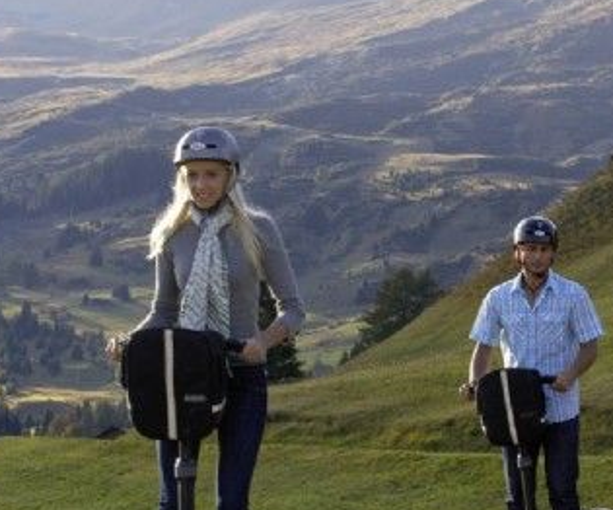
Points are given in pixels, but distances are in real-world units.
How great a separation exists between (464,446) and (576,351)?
47466mm

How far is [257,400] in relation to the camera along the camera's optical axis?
1179 centimetres

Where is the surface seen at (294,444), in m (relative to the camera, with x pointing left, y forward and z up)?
(0.49, 67.95, -7.96)

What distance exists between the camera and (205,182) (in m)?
11.8

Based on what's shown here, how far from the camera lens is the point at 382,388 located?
249ft

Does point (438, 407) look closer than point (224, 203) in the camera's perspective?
No

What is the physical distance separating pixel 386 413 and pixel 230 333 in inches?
2307

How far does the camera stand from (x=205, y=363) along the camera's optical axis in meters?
11.1

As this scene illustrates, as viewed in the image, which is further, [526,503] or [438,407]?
[438,407]

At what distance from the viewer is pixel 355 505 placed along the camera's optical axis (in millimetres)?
57720

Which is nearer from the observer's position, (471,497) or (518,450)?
(518,450)

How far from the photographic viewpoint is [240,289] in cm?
1180

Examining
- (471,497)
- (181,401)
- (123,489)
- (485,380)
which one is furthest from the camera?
(123,489)

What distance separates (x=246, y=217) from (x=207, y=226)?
291mm

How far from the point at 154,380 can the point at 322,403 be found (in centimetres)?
6309

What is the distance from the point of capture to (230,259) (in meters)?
11.8

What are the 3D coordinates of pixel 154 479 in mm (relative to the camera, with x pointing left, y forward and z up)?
(6347, 67886, -9405)

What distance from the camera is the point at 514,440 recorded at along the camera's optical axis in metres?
16.1

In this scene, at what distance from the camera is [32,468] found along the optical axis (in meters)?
72.3

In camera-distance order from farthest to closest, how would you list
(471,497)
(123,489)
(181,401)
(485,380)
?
(123,489), (471,497), (485,380), (181,401)

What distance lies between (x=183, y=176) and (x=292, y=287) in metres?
1.14

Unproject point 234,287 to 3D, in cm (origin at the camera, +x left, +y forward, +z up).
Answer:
(52, 1178, -23)

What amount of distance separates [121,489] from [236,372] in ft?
183
